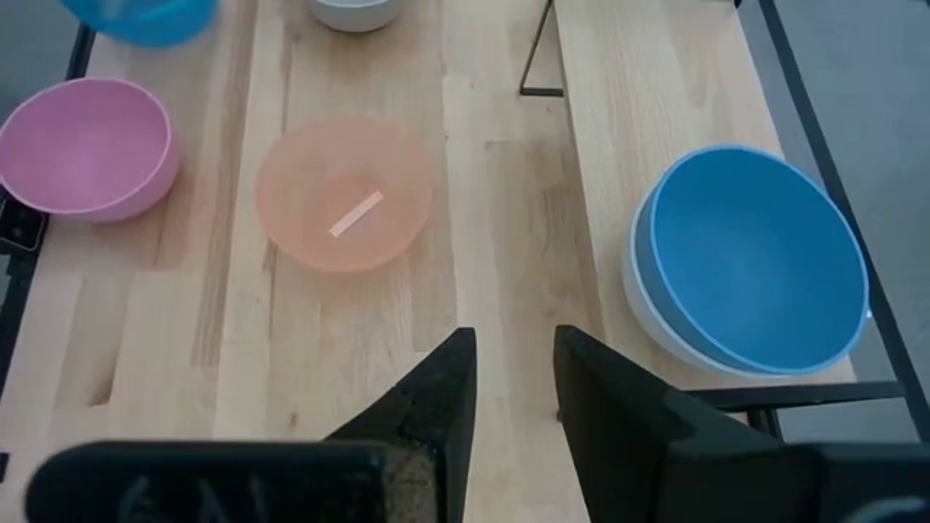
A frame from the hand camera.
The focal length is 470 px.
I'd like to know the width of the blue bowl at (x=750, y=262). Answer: 5.8 inches
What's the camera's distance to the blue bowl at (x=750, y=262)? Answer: 13.5 inches
